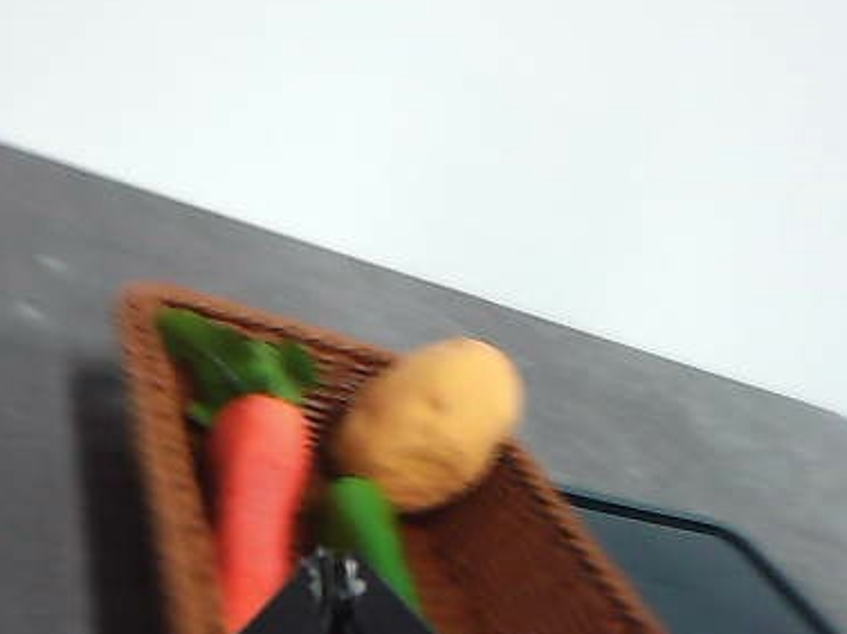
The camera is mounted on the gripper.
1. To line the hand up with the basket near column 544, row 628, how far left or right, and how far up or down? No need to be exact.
8cm to the right and 16cm down to line up with the basket near column 544, row 628.
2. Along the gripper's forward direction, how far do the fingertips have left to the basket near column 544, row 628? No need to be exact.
22cm ahead.
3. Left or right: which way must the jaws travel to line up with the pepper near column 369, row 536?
The answer is right.
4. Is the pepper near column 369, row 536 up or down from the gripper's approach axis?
To aim directly at the pepper near column 369, row 536, the end effector must shift, in its own frame, down.
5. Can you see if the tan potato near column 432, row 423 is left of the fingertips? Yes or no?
No
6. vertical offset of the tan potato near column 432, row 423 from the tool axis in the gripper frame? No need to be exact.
The gripper's vertical error to the tan potato near column 432, row 423, expressed in its own frame, is 10cm down.
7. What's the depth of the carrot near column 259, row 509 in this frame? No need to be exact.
The camera is 36cm from the carrot near column 259, row 509.
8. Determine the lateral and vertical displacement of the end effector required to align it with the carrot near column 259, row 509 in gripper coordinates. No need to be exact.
Aligning the claw with the carrot near column 259, row 509 in the end effector's frame takes 3cm to the left and 10cm down.
